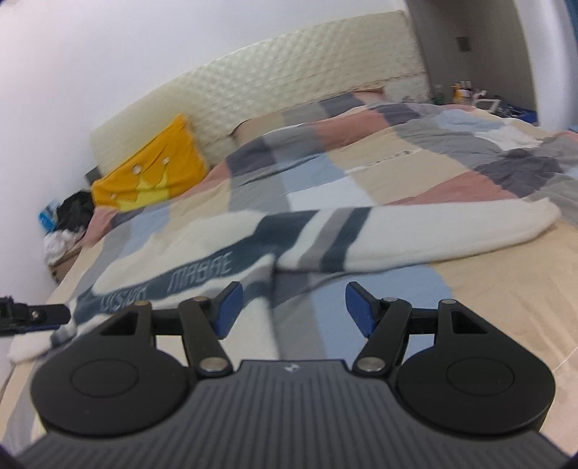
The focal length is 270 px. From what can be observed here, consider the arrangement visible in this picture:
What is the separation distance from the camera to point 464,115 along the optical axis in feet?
2.431

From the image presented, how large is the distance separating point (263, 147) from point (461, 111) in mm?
739

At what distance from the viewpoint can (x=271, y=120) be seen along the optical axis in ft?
3.476

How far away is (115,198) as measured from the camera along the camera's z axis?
3.462 feet

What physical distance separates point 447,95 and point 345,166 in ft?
3.168

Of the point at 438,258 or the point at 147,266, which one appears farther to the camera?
the point at 147,266

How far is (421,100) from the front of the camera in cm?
113.9

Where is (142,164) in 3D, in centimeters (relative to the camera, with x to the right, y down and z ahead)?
(-69.4, -27.8, 105.1)

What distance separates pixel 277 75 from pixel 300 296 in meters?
1.052

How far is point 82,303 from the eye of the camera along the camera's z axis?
1.531 feet

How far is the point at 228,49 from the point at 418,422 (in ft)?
4.548

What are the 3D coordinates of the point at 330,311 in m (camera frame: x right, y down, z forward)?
(0.043, 0.107, 0.320)

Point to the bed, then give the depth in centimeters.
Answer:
(506, 274), 25.6 centimeters

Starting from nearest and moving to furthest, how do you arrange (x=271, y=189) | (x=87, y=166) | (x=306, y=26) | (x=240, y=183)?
(x=271, y=189)
(x=240, y=183)
(x=306, y=26)
(x=87, y=166)

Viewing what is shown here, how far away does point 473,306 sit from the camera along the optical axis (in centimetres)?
24.3

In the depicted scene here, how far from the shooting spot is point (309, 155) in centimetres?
85.7

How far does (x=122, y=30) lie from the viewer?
2.977ft
